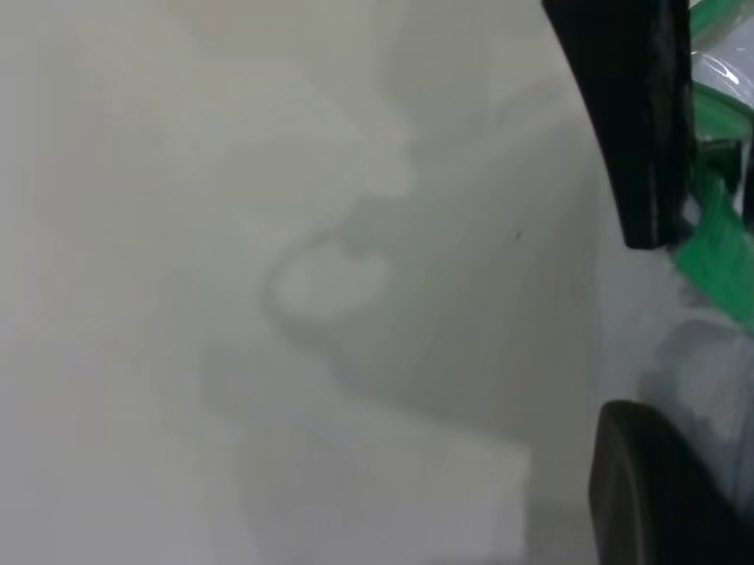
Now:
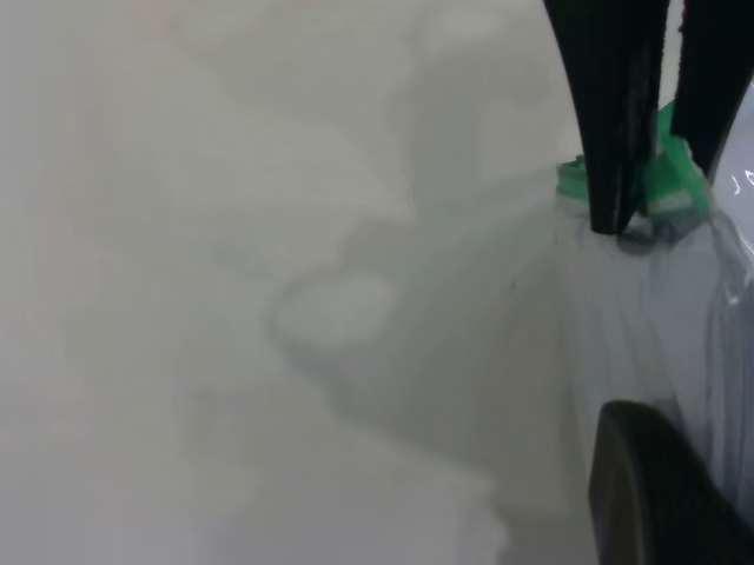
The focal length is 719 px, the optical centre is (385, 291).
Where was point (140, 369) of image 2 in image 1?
[126, 372]
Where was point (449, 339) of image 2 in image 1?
[448, 314]
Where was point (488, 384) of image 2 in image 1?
[493, 360]
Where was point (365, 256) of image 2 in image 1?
[352, 230]
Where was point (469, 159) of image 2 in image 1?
[457, 112]
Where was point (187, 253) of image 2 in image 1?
[164, 243]
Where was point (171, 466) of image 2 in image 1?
[167, 473]
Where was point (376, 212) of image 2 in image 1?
[360, 180]
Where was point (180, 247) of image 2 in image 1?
[156, 237]
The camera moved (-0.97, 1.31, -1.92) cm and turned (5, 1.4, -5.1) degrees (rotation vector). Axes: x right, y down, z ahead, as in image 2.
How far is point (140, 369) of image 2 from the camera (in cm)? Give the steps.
Match in image 1: (126, 372)
Lens distortion: small
Without the rotation = (126, 372) rotated by (-5, -1.4, 5.1) degrees = (93, 412)
Shift in x = 93 - 140 = -47 px
Pixels from centre = 93 - 385 = -292 px
Depth = (focal length * move right - pixels from centre * move ahead) / shift = (719 * (-0.97) - (-292) * (-1.92)) / (-47) = (-697.43 - 560.64) / (-47) = -1258.07 / (-47) = 26.8 cm
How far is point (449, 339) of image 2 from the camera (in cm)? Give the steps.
Match in image 1: (448, 314)
Lens distortion: small
Without the rotation = (448, 314) rotated by (-5, -1.4, 5.1) degrees = (426, 382)
Shift in y = 382 - 339 = 43 px
Pixels from centre = 382 - 291 = 91 px
Depth = (focal length * move down - pixels from centre * move ahead) / shift = (719 * 1.31 - 91 * (-1.92)) / 43 = (941.89 - (-174.72)) / 43 = 1116.61 / 43 = 26.0 cm
